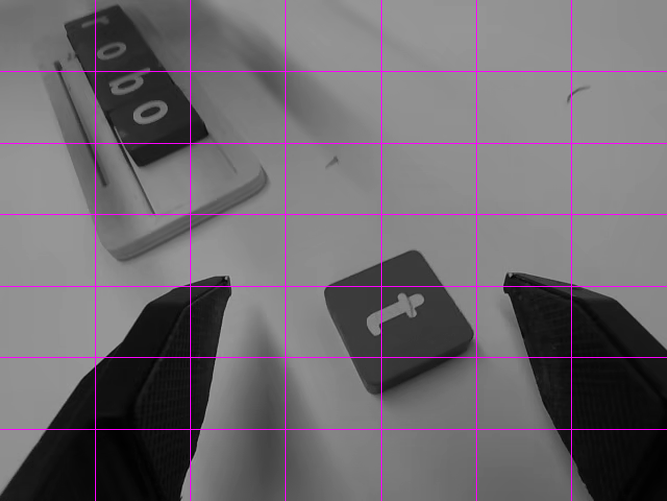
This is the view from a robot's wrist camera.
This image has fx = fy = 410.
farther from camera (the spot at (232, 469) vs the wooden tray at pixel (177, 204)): wooden tray at pixel (177, 204)
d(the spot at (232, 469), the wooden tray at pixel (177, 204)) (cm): 9
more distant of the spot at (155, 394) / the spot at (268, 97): spot at (268, 97)
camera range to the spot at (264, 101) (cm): 19
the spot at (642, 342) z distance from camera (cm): 7
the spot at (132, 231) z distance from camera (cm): 14
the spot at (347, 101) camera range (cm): 18
